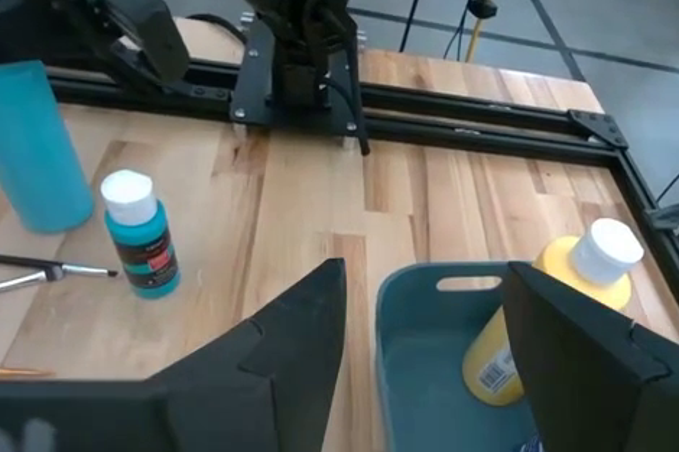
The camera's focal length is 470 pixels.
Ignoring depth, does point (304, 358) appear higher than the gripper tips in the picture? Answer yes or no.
No.
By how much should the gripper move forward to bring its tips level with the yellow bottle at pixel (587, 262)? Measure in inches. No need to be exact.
Roughly 4 in ahead of the tips.
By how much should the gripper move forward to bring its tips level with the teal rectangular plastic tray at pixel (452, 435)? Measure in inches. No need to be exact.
Roughly 6 in ahead of the tips.
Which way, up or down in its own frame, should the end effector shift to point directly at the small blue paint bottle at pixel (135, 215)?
In the gripper's own frame, pointing straight at the small blue paint bottle at pixel (135, 215) requires the gripper to move down.
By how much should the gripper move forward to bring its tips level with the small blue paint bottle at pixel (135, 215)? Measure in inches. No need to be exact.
Roughly 6 in ahead of the tips.
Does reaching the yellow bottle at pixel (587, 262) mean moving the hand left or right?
Hmm, right.
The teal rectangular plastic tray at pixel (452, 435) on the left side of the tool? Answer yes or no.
no
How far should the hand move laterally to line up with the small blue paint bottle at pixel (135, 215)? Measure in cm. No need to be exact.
16 cm to the left, approximately.
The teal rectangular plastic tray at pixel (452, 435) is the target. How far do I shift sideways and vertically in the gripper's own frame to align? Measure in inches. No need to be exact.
Shift 1 in to the right and 7 in down.
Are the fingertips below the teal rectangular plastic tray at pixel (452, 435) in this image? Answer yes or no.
No.
